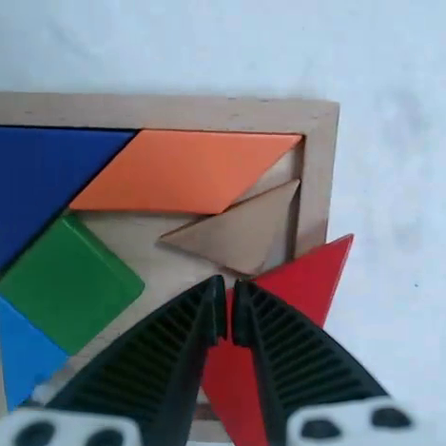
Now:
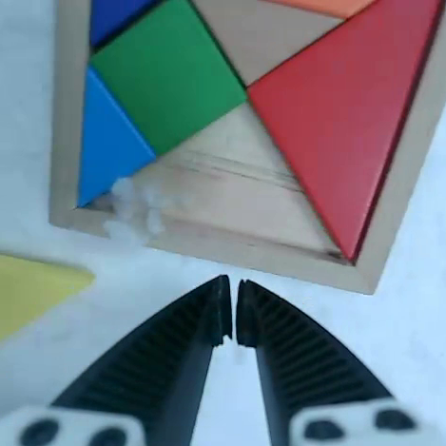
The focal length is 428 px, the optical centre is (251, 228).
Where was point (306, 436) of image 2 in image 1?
on the gripper
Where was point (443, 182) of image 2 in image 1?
[364, 317]
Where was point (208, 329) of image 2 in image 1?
on the gripper
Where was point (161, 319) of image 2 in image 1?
on the gripper
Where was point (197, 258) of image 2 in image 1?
hidden
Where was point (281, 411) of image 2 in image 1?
on the gripper
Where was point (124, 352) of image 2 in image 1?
on the gripper
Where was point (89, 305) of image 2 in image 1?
out of view
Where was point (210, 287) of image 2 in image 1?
on the gripper
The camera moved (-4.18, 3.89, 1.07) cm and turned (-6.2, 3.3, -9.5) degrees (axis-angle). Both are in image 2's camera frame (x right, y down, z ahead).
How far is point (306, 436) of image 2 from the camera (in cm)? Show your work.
Same point in image 1: it moves with the camera, so can't triangulate
Depth by eye ≈ 7.3 cm
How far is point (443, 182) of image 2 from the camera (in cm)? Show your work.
Same point in image 1: (364, 317)
Lens distortion: small
Without the rotation = (364, 317) rotated by (6.2, -3.3, 9.5) degrees = (324, 284)
Shift in x = 324 − 443 = -119 px
Pixels from centre = 324 − 251 = 73 px
Depth = (focal length × move right − pixels from centre × move ahead) ÷ shift = (428 × (-4.18) − 73 × 1.07) ÷ (-119) = (-1789.04 − 78.11) ÷ (-119) = -1867.15 ÷ (-119) = 15.7 cm
